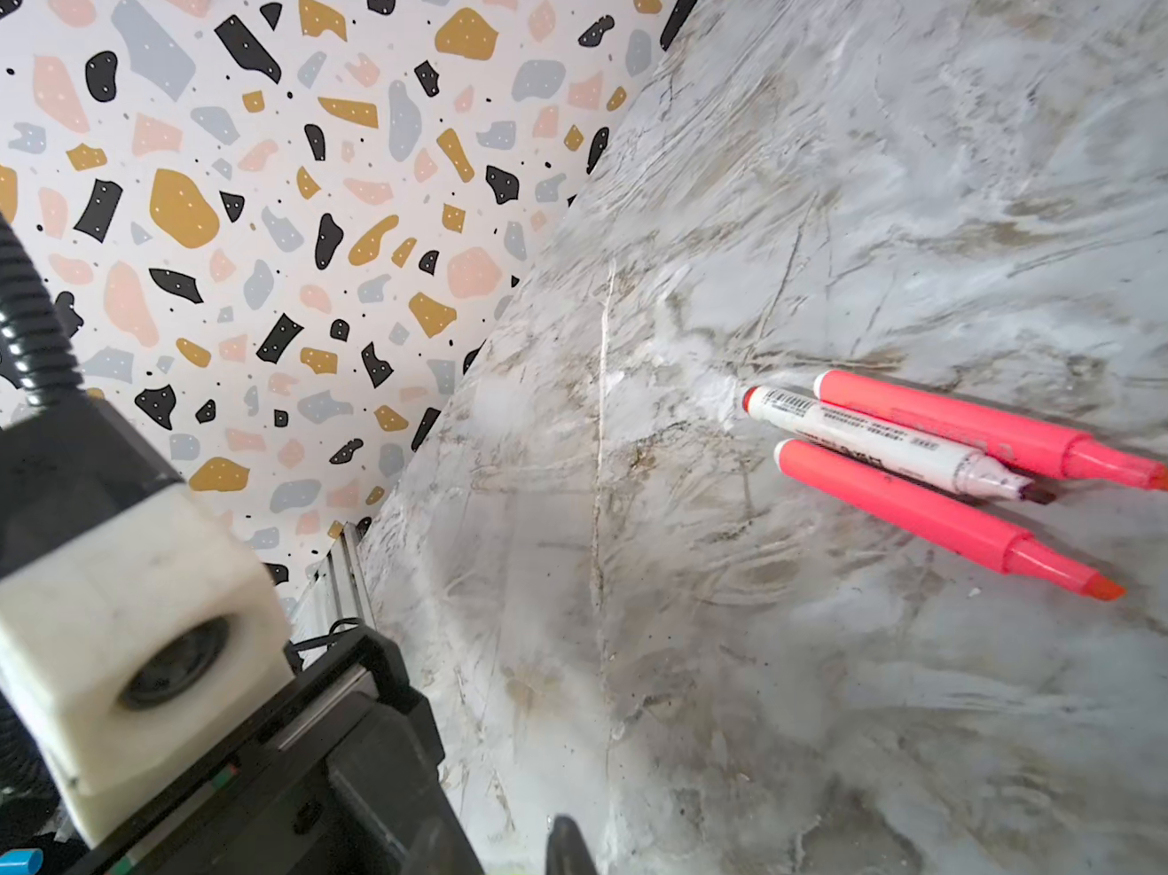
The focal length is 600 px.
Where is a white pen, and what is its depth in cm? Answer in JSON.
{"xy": [884, 444], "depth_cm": 22.6}
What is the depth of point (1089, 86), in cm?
24.1
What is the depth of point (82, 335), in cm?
58.8
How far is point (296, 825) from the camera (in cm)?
13.5
